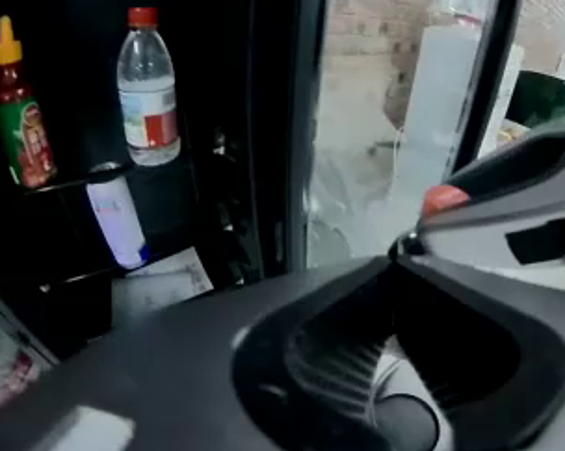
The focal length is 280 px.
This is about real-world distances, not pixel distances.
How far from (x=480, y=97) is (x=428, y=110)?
0.109 m

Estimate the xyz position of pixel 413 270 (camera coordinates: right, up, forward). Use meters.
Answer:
(0.044, -0.018, 0.094)

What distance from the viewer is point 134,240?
40.0 centimetres

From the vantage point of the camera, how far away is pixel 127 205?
14.54 inches

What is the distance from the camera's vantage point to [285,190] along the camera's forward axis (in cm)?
29.0

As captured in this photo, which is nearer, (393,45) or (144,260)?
(393,45)

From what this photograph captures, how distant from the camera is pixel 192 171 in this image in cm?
65.2

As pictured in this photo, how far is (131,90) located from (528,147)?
0.368 metres

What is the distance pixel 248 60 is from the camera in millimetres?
247

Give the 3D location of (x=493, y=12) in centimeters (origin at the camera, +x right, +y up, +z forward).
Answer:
(29.9, 30.4, 24.8)

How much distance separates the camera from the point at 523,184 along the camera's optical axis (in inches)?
3.77

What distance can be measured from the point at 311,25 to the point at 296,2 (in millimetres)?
21

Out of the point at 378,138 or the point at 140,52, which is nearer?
the point at 140,52

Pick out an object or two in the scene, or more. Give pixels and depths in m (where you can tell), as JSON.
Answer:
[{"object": "red cap", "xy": [144, 19], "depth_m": 0.249}, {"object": "small pale bottle", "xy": [118, 218]}]

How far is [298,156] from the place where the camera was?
0.863 feet

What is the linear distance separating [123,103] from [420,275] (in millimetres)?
340

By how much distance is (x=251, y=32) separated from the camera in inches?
8.90

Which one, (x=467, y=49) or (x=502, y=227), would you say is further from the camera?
(x=467, y=49)
